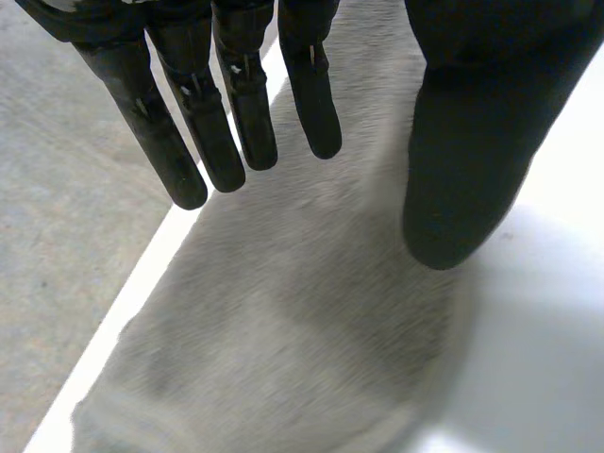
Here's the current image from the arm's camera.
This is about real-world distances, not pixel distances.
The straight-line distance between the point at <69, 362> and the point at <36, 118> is 37.6 cm.
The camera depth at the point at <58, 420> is 49.4 cm.
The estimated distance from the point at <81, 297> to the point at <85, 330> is 5.3 cm.
